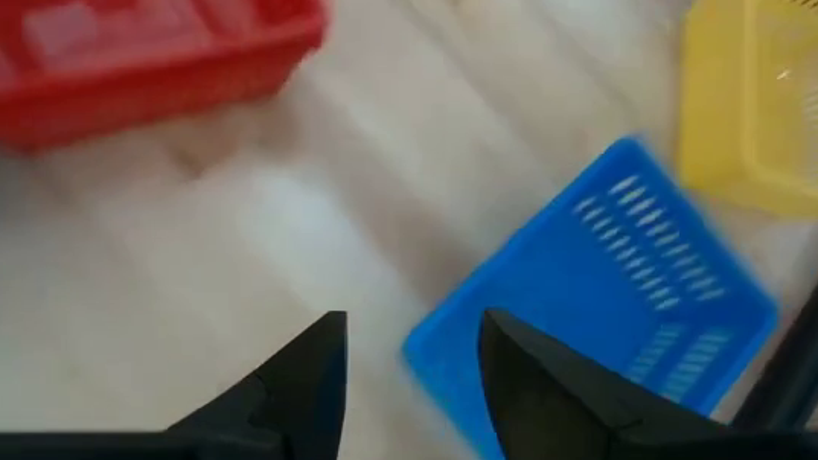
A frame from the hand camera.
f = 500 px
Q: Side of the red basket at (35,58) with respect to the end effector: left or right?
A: left
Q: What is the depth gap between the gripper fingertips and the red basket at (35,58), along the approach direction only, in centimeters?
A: about 14.3 centimeters
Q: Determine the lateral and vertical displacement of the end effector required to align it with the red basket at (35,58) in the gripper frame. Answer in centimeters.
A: left: 16.3 centimeters, up: 5.7 centimeters
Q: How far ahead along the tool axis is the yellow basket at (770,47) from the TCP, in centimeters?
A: about 26.6 centimeters
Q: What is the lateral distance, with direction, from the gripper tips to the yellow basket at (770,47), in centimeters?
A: right: 26.2 centimeters
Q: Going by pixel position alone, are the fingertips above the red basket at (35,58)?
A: no
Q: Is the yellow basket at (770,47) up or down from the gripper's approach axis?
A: up
